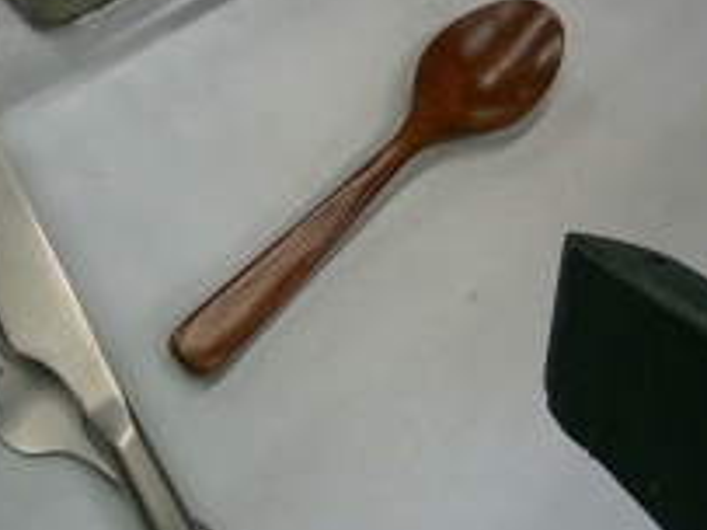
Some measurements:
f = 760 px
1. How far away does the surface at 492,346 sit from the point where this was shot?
23.2 cm
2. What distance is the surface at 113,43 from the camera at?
24.7 cm
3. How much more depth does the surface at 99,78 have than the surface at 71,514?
6.1 cm
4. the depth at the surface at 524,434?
22.2 cm
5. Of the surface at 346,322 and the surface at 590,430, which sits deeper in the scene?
the surface at 346,322
